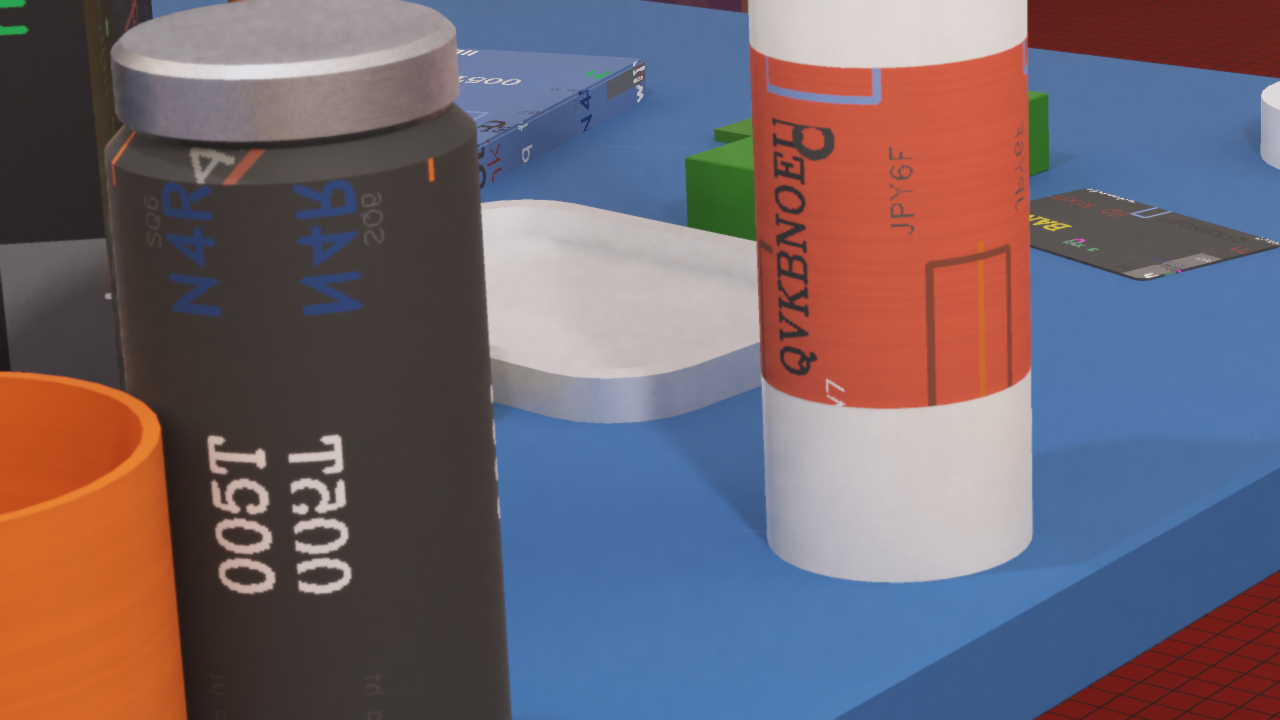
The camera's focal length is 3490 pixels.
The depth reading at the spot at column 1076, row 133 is 1.138 meters.
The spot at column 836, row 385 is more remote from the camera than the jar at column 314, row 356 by 0.140 meters.
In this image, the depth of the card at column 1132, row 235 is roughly 1.016 meters.
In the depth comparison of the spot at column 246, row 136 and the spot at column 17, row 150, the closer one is the spot at column 246, row 136.
